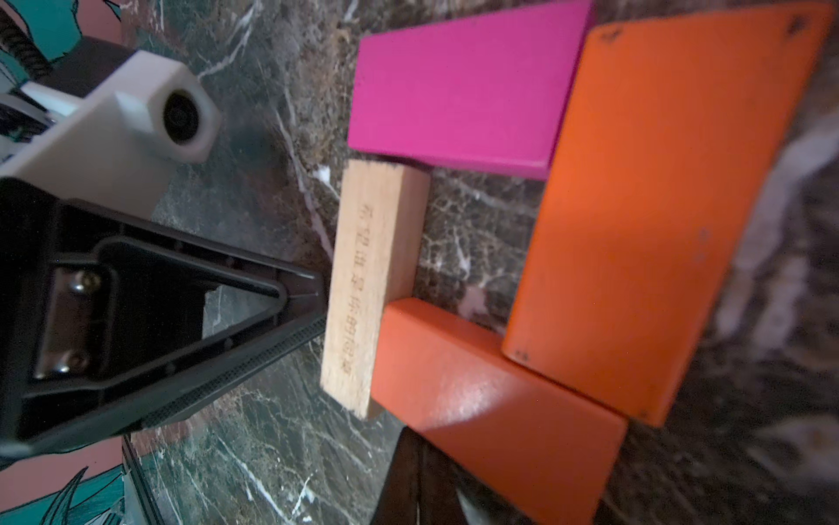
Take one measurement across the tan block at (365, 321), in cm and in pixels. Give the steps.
Physical size: about 7.4 cm
Edge pixels: (352, 411), (389, 163)
Size in pixels = sqrt((389 - 352)^2 + (411 - 163)^2) = 251 px
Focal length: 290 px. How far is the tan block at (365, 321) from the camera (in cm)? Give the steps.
Depth = focal length * physical size / size in pixels = 290 * 7.4 / 251 = 8.5 cm
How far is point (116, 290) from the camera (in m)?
0.09
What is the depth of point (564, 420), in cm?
5.8
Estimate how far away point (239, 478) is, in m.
0.19
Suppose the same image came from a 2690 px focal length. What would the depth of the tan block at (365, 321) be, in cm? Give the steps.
Depth = focal length * physical size / size in pixels = 2690 * 7.4 / 251 = 79.3 cm
